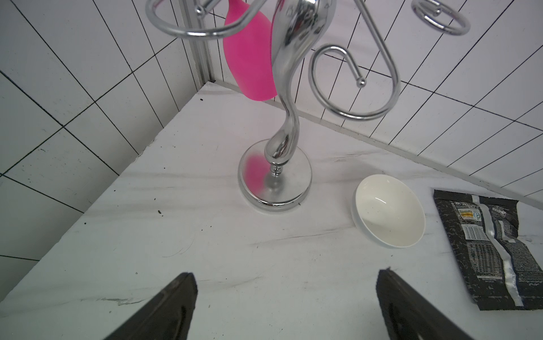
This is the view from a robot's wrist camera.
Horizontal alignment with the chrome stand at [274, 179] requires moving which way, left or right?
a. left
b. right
a.

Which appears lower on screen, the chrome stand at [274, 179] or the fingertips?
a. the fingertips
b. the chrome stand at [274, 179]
a.

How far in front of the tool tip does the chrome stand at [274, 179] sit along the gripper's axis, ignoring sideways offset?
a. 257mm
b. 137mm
a.

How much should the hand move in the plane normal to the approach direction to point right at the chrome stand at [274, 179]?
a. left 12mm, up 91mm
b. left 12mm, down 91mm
b.

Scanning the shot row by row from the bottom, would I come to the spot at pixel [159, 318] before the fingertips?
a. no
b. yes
b.

